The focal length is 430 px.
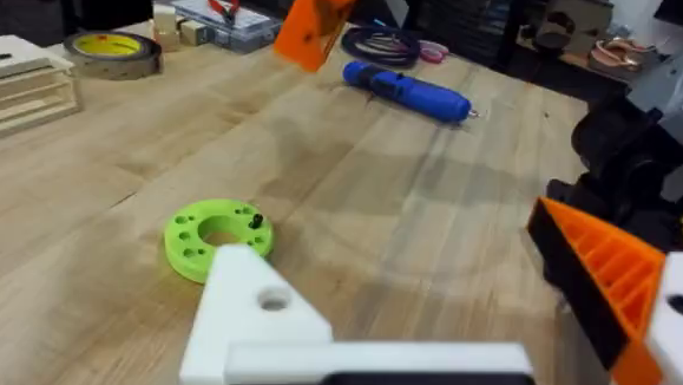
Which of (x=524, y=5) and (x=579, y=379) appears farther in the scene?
(x=524, y=5)

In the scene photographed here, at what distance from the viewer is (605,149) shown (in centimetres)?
39.6

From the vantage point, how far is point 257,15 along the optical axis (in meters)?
0.768

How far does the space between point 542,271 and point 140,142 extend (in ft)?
1.440

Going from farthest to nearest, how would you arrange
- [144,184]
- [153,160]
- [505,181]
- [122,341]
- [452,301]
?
1. [505,181]
2. [153,160]
3. [144,184]
4. [452,301]
5. [122,341]

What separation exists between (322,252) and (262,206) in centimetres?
8.0

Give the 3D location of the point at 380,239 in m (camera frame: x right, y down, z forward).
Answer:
(0.038, 0.045, 0.419)

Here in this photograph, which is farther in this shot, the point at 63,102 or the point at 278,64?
the point at 278,64

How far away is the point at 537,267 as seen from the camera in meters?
0.434

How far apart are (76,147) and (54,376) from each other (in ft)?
0.839

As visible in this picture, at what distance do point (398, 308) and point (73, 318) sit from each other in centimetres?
23.9

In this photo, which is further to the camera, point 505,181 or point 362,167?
point 505,181

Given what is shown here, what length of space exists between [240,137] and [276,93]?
13.7 cm

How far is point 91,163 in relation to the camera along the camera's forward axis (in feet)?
1.374

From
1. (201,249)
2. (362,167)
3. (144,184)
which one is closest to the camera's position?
(201,249)

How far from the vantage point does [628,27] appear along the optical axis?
1762mm

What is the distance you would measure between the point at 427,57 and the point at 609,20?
1180mm

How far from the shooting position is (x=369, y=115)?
62.9cm

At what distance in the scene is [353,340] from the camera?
322 millimetres

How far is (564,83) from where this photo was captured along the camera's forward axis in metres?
1.526

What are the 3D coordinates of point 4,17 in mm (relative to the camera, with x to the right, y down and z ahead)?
(-2040, -1059, 2553)

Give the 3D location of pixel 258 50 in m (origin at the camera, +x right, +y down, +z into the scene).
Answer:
(-0.143, -0.246, 0.741)

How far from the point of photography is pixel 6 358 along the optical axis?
0.260 m
